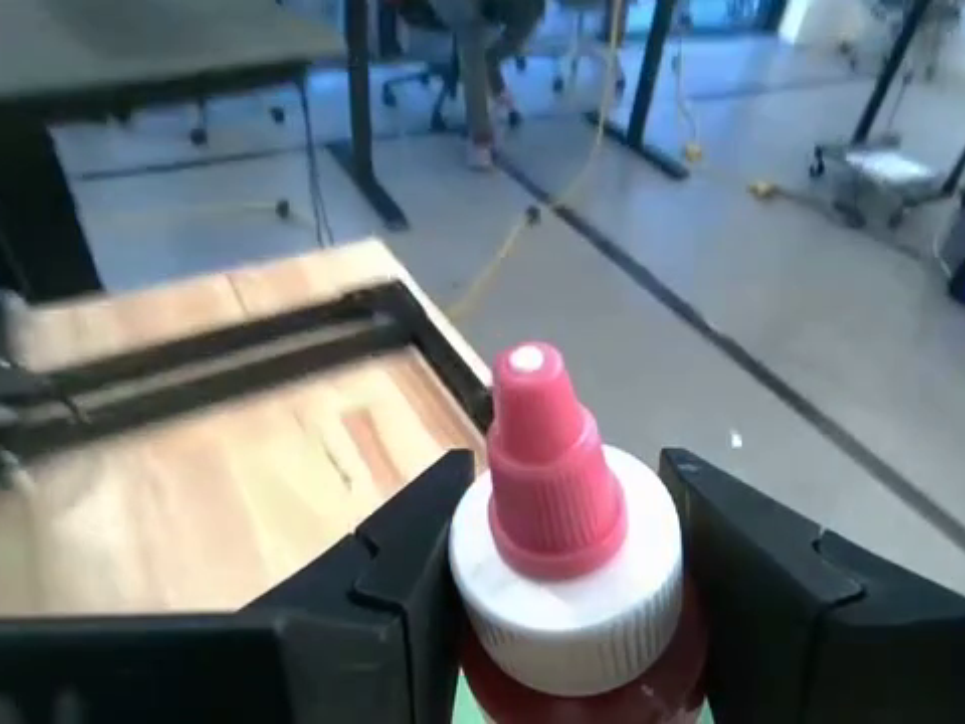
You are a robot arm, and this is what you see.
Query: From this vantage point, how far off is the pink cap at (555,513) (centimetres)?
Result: Approx. 6.8 centimetres
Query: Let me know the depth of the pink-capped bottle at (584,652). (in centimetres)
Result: Approx. 7.2 centimetres
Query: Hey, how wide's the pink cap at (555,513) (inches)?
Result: Approx. 0.5 inches
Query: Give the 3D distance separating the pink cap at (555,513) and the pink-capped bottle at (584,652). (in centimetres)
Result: Approx. 1.7 centimetres
